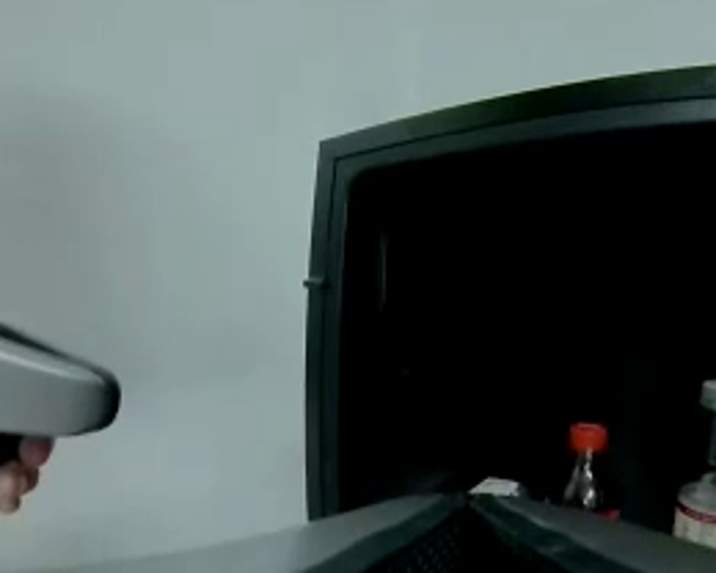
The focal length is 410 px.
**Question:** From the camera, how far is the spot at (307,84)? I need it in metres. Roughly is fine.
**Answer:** ~0.75 m

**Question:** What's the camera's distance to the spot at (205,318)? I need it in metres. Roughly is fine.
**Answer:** ~0.63 m

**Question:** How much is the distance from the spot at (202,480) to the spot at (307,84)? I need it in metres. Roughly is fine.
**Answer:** ~0.69 m

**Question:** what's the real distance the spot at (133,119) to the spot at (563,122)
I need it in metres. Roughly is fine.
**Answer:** ~0.57 m

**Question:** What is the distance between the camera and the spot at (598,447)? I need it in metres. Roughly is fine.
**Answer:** ~0.26 m

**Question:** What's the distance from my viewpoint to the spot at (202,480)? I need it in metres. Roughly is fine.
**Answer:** ~0.60 m

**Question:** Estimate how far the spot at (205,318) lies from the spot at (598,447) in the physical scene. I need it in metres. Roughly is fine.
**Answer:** ~0.55 m

